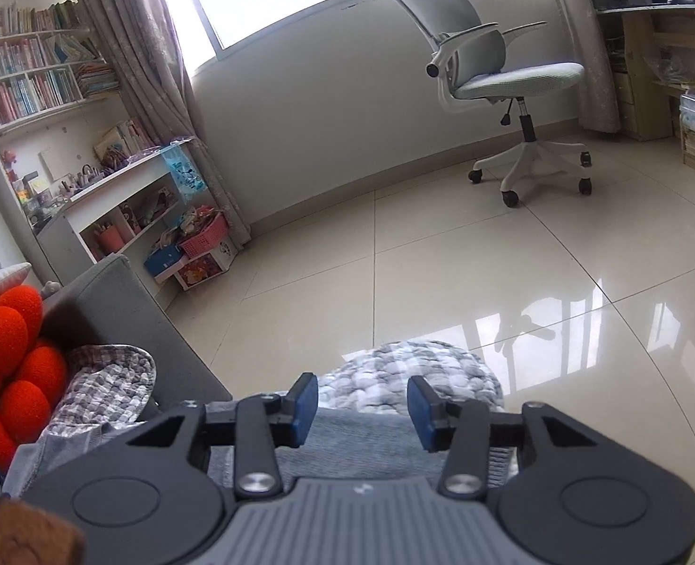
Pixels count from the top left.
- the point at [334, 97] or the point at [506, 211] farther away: point at [334, 97]
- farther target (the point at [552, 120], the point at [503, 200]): point at [552, 120]
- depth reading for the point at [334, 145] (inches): 70
